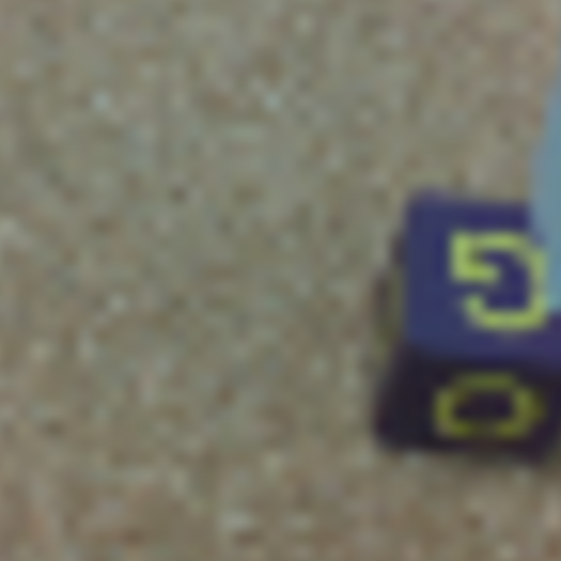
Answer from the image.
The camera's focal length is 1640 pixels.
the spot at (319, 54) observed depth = 36.5cm
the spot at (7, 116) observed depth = 34.2cm
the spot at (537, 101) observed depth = 36.7cm
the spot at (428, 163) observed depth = 35.2cm
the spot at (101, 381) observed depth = 31.1cm
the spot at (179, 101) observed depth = 35.2cm
